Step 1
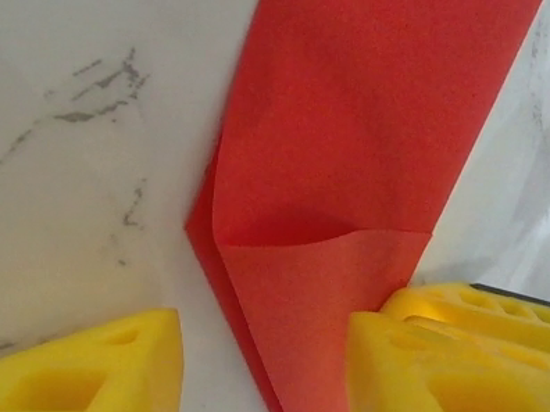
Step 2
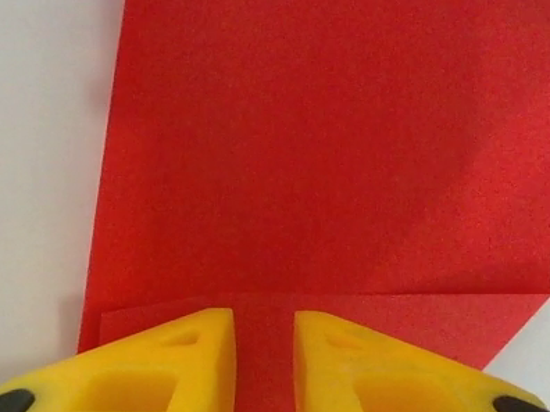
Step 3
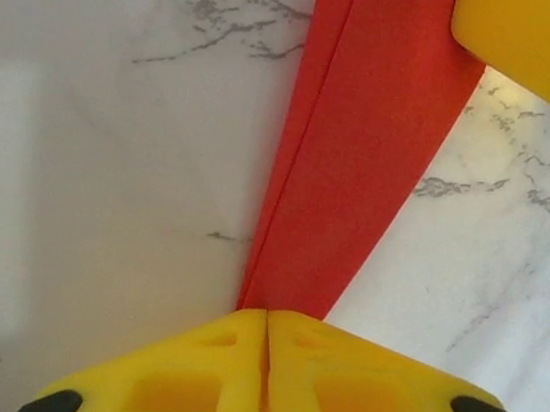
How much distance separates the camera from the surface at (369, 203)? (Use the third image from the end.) 131 mm from the camera.
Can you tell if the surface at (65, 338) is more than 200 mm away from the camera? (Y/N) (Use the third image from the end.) N.
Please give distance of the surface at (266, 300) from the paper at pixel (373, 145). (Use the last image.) Around 33 mm, point to point.
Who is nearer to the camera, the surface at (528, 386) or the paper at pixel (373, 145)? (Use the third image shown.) That would be the paper at pixel (373, 145).
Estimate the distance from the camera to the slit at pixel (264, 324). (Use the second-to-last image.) Approximately 97 mm.
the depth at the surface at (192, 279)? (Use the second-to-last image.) Around 89 mm.
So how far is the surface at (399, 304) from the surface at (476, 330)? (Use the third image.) About 31 mm.
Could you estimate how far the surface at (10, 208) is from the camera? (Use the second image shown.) I'd say 75 mm.
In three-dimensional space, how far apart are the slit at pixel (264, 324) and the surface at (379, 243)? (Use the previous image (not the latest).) Just about 27 mm.
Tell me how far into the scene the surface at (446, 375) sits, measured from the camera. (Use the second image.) The depth is 70 mm.
